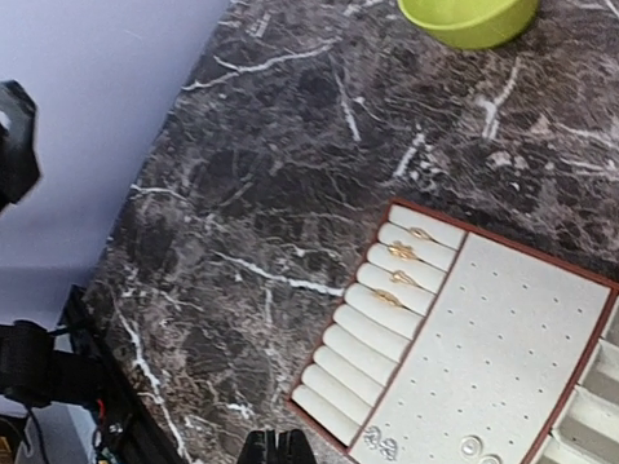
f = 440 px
Prompt: Depth reading at the spot at pixel (x=310, y=8), in cm? Number only.
Response: 46.8

Prompt: Roughly how far is the spot at pixel (x=618, y=57) from the spot at pixel (x=520, y=447) in the actual scene, in cm? Number only.
Response: 24.3

Prompt: What is the true 3D distance from the spot at pixel (x=511, y=3) to the spot at pixel (x=553, y=310), in cm? Number only.
Response: 18.6

Prompt: Quick one: depth of the spot at pixel (x=553, y=310), in cm? Number only.
Response: 19.8

Prompt: How far into the scene is the spot at pixel (x=511, y=3), counting from the camera, in cm? Number only.
Response: 23.5

Prompt: Looking at this photo, what's the depth of the spot at pixel (x=427, y=186), in cm? Number only.
Response: 29.8

Prompt: Estimate the true distance between the spot at pixel (x=427, y=186) and the spot at pixel (x=385, y=250). Give it in cm. Number only.
Response: 5.8

Prompt: How far away does the spot at pixel (x=385, y=250) sit from the point where this was shot, in cm? Number only.
Response: 27.7

